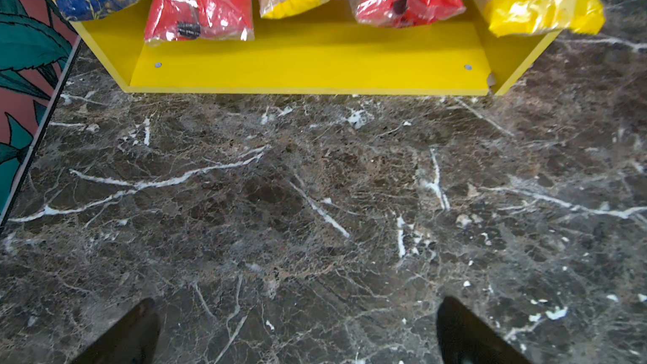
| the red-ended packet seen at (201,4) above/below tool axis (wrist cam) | up: 84 mm |
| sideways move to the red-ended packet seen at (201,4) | left: 71 mm |
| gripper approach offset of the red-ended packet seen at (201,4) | 174 mm |
